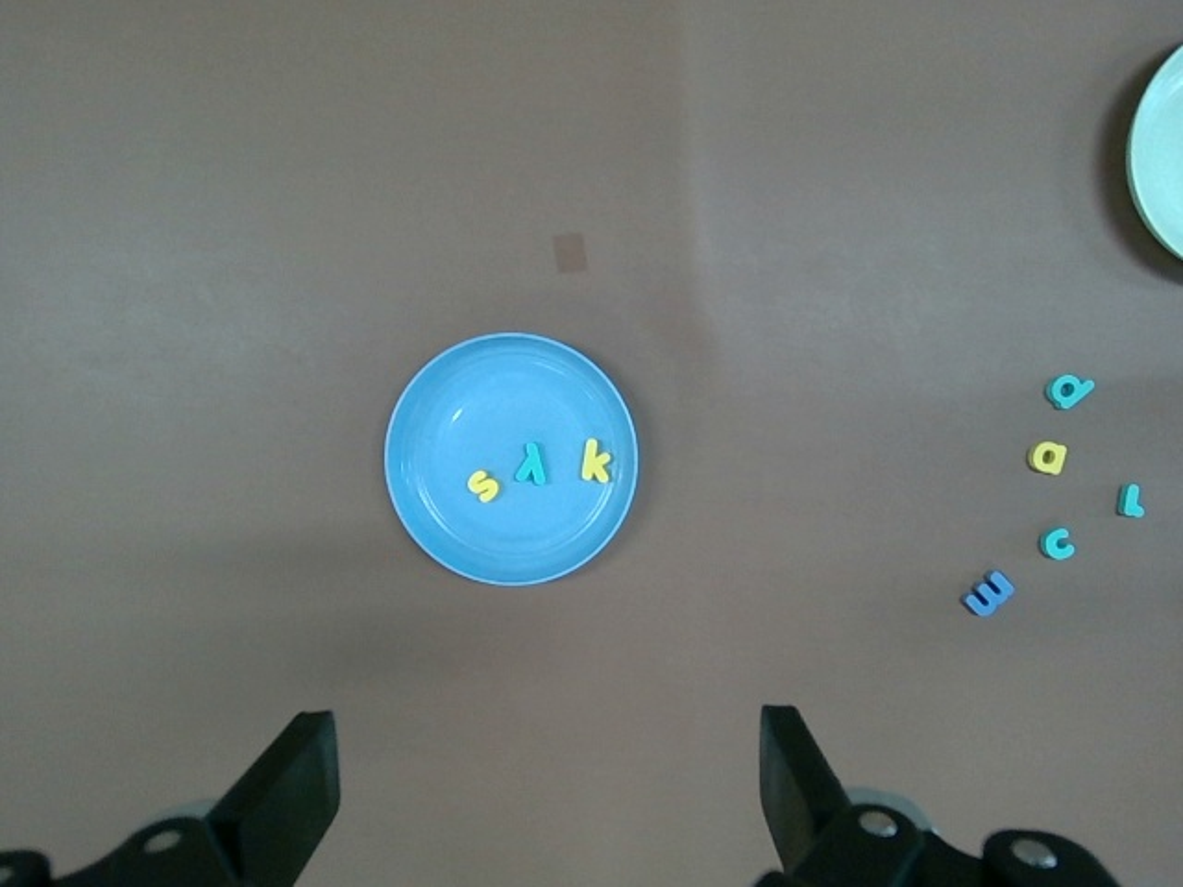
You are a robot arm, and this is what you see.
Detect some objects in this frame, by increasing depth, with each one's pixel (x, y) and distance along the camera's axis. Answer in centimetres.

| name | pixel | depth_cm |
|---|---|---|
| teal letter | [533, 468] | 57.1 |
| yellow letter | [594, 464] | 57.1 |
| yellow letter | [1048, 457] | 57.4 |
| yellow letter | [487, 488] | 57.5 |
| blue plate | [511, 459] | 57.6 |
| teal letter | [1054, 544] | 57.8 |
| blue letter | [991, 594] | 58.2 |

